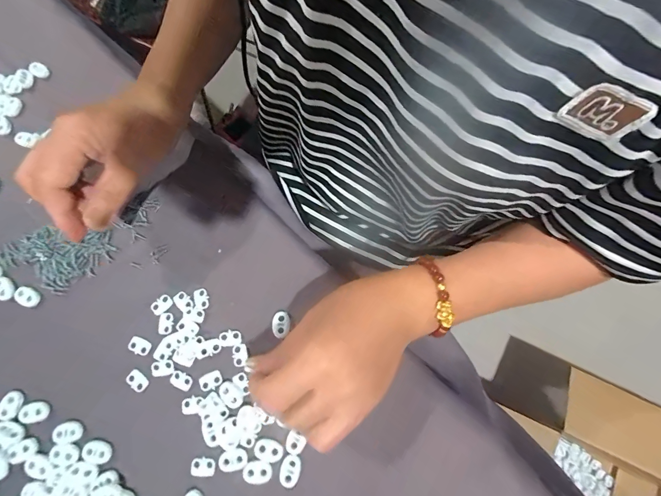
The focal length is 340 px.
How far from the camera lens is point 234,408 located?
0.279 meters

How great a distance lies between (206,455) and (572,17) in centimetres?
35.5

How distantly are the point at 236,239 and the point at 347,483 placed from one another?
221mm

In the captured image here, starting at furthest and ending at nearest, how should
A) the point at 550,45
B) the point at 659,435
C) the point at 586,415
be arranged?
the point at 659,435, the point at 586,415, the point at 550,45

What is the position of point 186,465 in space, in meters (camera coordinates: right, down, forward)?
(-0.114, 0.172, 0.270)

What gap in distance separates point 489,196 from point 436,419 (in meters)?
0.187

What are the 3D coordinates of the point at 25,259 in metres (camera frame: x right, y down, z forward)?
(-0.280, 0.011, 0.307)

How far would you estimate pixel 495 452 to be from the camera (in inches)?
11.10

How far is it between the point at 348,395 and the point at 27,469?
26.3 cm

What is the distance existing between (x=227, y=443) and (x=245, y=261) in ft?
0.489

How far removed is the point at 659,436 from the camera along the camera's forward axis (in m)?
0.720

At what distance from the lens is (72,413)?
0.279 metres

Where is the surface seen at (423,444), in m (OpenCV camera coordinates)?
(0.075, 0.158, 0.278)

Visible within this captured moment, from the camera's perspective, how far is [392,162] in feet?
0.866

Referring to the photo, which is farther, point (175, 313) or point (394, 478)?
point (175, 313)

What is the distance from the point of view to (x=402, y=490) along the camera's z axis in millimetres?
268

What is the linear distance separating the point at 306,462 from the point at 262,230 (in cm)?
19.8

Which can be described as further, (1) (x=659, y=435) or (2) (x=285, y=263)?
(1) (x=659, y=435)

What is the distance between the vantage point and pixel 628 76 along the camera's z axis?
14.7 cm

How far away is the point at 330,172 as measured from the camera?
1.129 feet

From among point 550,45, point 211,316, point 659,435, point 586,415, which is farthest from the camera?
point 659,435

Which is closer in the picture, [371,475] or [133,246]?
[371,475]

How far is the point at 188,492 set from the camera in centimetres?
26.4
